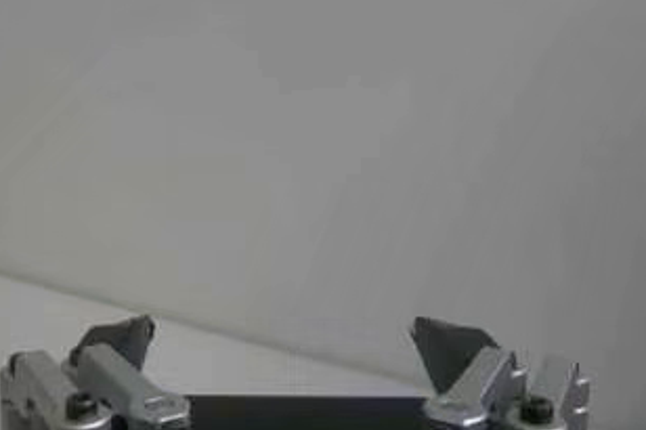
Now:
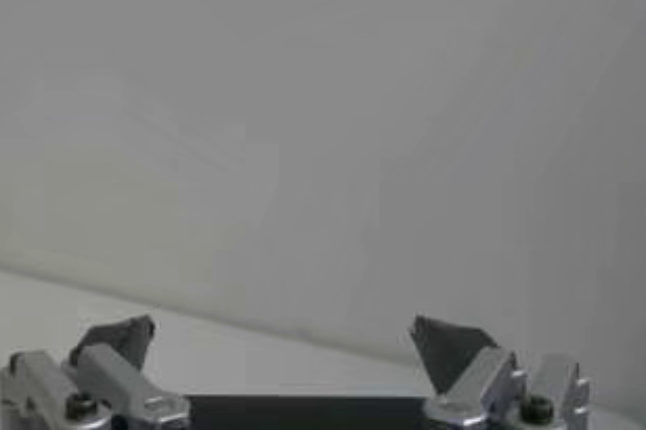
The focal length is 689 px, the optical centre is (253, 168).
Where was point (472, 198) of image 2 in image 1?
[482, 227]
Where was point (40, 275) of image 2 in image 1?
[79, 293]
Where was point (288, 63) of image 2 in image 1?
[311, 100]
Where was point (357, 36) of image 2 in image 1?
[375, 76]
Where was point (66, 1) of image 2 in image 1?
[109, 41]
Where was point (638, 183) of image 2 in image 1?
[638, 216]
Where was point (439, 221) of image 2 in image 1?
[451, 248]
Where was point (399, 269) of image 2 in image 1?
[413, 293]
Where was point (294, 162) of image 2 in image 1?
[316, 191]
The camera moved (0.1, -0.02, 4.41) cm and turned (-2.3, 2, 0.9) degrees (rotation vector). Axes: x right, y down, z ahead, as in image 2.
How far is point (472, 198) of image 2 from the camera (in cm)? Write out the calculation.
In image 1: (482, 227)
Lens distortion: small
Corrected for the turn = (482, 227) rotated by (2.3, -2, -0.9) degrees = (456, 195)
Disparity in x = 456 - 472 = -16 px
Pixels from centre = 456 - 253 = 203 px
Depth = (focal length × move right - pixels from centre × move ahead) / disparity = (689 × 0.1 - 203 × 4.41) / (-16) = (68.9 - 895.23) / (-16) = -826.33 / (-16) = 51.6 cm
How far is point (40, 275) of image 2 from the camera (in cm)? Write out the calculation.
In image 1: (79, 293)
Lens distortion: small
Corrected for the turn = (79, 293) rotated by (2.3, -2, -0.9) degrees = (56, 269)
Disparity in x = 56 - 40 = 16 px
Pixels from centre = 56 - 253 = -197 px
Depth = (focal length × move right - pixels from centre × move ahead) / disparity = (689 × 0.1 - (-197) × 4.41) / 16 = (68.9 - (-868.77)) / 16 = 937.67 / 16 = 58.6 cm
